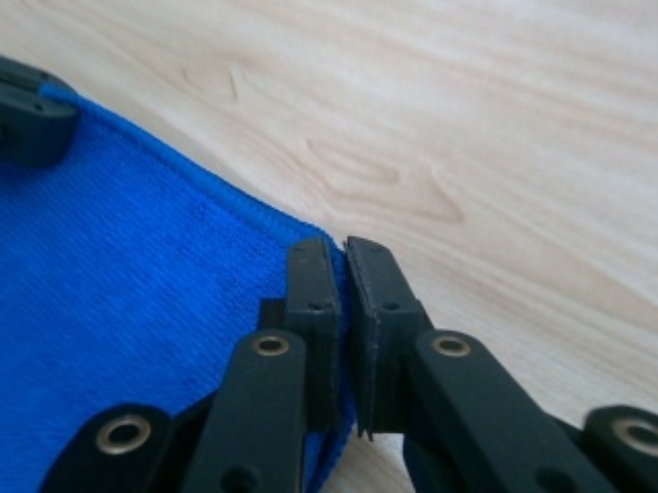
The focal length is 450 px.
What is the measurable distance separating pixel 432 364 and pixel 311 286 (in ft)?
0.086

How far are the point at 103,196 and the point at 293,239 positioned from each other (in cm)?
6.5

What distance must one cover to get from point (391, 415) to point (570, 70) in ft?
0.529

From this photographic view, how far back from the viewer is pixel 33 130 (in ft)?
0.427

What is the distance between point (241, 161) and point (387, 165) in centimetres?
5.3

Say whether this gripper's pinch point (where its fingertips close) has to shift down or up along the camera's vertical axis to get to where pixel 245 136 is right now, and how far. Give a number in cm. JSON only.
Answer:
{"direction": "up", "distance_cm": 4.8}

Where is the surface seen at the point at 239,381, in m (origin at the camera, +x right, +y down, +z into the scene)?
(-0.012, 0.018, 0.060)

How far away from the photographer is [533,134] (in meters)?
0.163

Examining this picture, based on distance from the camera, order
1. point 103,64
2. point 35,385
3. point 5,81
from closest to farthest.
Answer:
point 35,385 → point 5,81 → point 103,64

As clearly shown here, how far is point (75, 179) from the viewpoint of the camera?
14.3 cm

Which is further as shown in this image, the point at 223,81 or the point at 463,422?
the point at 223,81

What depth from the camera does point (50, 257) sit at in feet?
0.419

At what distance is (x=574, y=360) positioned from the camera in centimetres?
12.4

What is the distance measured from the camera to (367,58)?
186mm

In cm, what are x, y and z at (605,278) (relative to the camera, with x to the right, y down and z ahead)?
(8.0, 0.9, 13.6)

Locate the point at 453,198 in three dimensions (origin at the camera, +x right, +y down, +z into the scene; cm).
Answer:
(4.1, -1.6, 15.1)

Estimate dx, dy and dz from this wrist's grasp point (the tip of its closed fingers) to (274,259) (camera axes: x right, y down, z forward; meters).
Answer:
(-0.016, -0.003, 0.008)

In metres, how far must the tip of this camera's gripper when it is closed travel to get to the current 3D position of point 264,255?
0.021

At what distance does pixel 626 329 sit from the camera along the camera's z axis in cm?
12.8

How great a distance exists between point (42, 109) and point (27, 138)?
10 mm

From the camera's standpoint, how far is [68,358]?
0.107 metres

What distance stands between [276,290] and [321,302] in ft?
0.128

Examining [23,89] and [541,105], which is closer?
[23,89]

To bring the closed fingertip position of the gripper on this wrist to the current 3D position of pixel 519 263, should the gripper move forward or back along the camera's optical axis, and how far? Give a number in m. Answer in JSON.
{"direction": "forward", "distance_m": 0.026}

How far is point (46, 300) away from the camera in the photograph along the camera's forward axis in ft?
0.388

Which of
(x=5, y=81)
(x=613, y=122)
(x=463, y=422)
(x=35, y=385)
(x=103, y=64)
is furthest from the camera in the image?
(x=103, y=64)

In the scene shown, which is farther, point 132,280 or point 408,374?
point 132,280
